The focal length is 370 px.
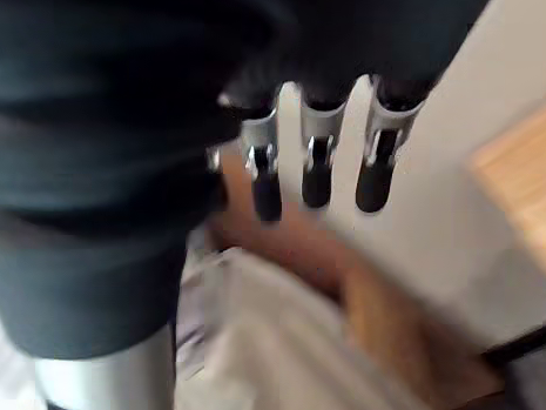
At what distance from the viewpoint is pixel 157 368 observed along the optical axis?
0.349 ft

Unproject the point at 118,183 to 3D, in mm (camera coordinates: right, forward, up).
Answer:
(-26, 62, 3)

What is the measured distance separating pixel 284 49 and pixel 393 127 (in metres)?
0.076

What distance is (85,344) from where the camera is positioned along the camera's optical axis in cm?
8.8

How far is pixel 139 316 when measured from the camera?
0.092 metres

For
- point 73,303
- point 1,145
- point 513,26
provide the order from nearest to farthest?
point 1,145, point 73,303, point 513,26

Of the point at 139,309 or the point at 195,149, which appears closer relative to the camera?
the point at 195,149

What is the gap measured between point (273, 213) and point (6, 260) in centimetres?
13.3

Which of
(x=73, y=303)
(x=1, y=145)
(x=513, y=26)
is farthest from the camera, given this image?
(x=513, y=26)

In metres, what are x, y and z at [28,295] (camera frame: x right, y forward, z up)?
(-0.050, 0.073, -0.018)

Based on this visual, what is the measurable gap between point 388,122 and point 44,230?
0.110m

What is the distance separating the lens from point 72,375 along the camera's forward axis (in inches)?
3.66

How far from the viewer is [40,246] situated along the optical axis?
0.208 feet

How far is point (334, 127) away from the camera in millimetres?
153

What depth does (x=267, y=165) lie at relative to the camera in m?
0.164

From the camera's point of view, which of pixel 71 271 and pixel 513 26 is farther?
pixel 513 26

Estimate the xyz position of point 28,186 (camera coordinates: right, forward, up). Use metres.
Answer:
(-0.038, 0.057, 0.003)

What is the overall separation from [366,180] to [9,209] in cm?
13.5

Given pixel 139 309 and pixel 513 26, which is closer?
pixel 139 309

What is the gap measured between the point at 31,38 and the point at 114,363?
0.081 meters

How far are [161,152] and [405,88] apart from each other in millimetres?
84

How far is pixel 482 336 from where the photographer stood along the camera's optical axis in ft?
2.670

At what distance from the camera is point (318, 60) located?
0.249 feet
